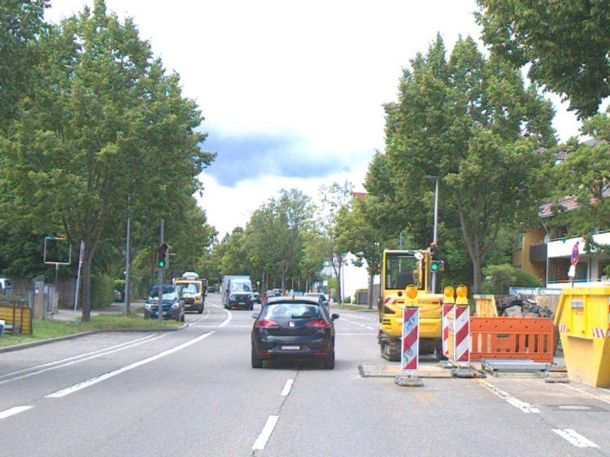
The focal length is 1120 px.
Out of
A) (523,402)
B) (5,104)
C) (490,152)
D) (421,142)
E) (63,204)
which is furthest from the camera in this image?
(421,142)

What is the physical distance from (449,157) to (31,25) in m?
30.8

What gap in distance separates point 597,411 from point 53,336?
2261cm

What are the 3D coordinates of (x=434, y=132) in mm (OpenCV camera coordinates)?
(5845, -4119, 50251)

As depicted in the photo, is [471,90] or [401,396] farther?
[471,90]

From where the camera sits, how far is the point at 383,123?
5109 cm

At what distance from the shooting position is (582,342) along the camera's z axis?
2018 cm

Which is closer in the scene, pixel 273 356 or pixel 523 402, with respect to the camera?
pixel 523 402

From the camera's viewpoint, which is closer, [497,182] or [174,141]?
[174,141]

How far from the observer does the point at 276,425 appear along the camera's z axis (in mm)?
13147

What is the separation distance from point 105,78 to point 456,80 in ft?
57.6

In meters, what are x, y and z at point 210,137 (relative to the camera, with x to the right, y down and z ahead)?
(-3.70, -3.42, 44.17)

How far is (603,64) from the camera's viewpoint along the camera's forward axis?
24.1 metres

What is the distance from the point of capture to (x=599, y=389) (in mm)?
18336

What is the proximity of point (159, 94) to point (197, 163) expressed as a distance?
126 inches

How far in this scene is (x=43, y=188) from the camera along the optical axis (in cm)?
3931

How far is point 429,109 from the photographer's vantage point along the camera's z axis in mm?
48583

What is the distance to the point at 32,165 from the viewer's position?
133 ft

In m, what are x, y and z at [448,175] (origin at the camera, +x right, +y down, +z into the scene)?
(6.31, -2.22, 49.24)

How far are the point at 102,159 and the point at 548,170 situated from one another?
1858cm

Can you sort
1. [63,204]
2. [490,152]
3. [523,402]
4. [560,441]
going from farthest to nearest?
[490,152] → [63,204] → [523,402] → [560,441]

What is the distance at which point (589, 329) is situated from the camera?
19538 mm

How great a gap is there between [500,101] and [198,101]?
13.8 m
